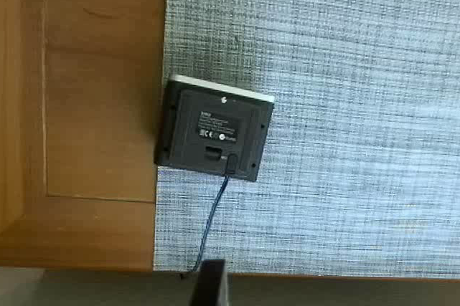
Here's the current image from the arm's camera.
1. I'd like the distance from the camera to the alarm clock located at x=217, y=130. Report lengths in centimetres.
48.2 centimetres
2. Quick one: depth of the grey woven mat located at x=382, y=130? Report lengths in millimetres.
578 millimetres
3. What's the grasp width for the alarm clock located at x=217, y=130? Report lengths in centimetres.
9.8 centimetres
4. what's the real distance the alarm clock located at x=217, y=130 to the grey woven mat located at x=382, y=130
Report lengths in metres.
0.198 metres
